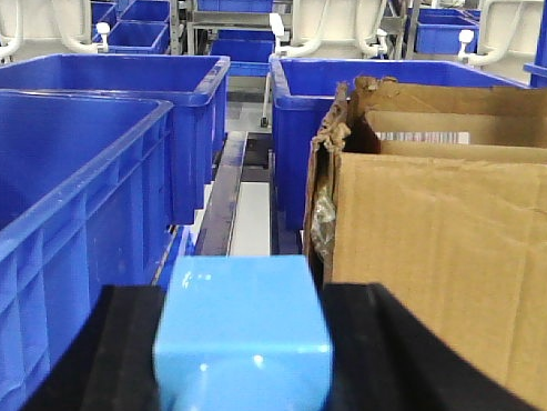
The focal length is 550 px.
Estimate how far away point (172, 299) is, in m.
0.098
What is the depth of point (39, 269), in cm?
28.6
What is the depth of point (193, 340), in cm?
8.7
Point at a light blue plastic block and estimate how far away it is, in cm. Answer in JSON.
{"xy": [243, 351], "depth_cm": 8.6}
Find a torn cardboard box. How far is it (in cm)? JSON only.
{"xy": [477, 232], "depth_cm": 31.6}
